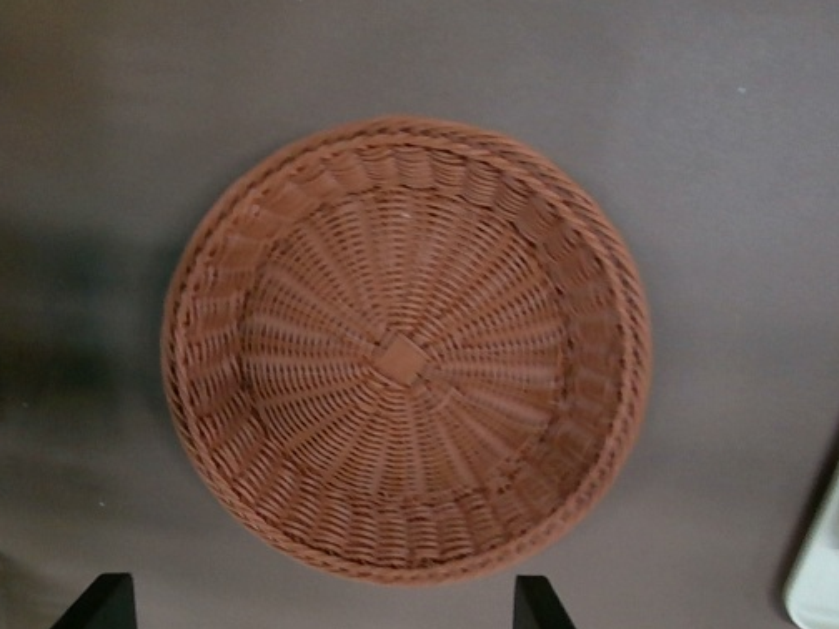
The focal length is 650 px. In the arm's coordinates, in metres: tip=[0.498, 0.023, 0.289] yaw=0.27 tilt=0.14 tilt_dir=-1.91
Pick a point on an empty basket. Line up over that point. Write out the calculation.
Empty basket: pixel (407, 348)
Spot straight below the gripper: (389, 341)
Offset right in the image ≈ 0.011 m
Offset up in the image ≈ -0.004 m
Image right, in the arm's axes = (cos(yaw), sin(yaw)) = (cos(0.27), sin(0.27)) = (0.964, 0.267)
Image up, in the arm's axes = (-sin(yaw), cos(yaw)) = (-0.267, 0.964)
Move = offset right · image right + offset up · image up = 0.011 · (0.964, 0.267) + (-0.004) · (-0.267, 0.964) = (0.012, -0.001) m
Target = tip + move = (0.498, 0.023) + (0.012, -0.001) = (0.510, 0.022) m
Distance to move = √(0.012² + (-0.001)²) = 0.012 m
Already lined up (within 0.02 m)? 0.012 < 0.02, so yes
